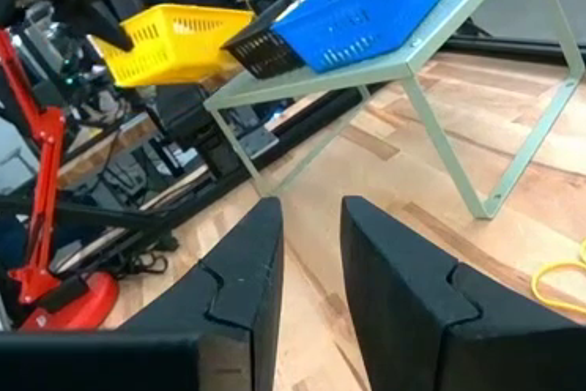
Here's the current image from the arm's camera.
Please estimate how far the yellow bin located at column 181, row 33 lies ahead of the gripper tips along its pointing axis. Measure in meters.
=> around 0.412 m
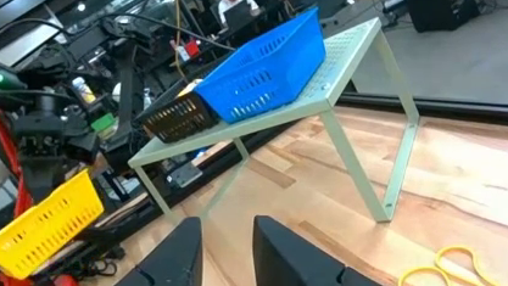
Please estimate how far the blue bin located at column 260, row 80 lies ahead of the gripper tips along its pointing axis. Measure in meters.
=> around 0.316 m
